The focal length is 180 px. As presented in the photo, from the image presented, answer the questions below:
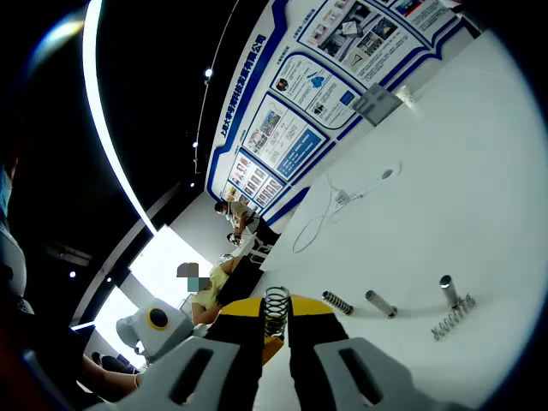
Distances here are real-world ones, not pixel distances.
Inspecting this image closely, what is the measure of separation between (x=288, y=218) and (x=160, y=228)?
341.0 centimetres

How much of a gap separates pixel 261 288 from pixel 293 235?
0.271 m

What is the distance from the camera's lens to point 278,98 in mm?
2082

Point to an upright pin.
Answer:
[445, 289]

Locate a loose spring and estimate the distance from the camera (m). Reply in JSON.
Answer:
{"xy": [336, 302], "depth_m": 0.219}

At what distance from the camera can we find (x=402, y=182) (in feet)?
1.059

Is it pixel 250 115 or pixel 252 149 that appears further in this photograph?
pixel 252 149

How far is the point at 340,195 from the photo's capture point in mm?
525

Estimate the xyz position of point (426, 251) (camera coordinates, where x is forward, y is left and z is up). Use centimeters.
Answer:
(17.3, -19.8, -5.2)

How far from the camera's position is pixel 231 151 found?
10.814 ft

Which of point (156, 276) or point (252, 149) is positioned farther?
point (156, 276)

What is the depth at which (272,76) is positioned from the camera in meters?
1.856

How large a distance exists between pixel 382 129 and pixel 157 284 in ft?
16.336

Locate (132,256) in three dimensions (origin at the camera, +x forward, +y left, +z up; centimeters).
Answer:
(343.7, 374.1, -115.3)

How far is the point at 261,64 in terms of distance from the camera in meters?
1.764

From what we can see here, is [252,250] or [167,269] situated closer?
[252,250]

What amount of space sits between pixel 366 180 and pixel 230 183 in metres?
3.928

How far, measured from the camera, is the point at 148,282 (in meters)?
3.384

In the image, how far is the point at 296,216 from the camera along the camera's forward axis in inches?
39.89
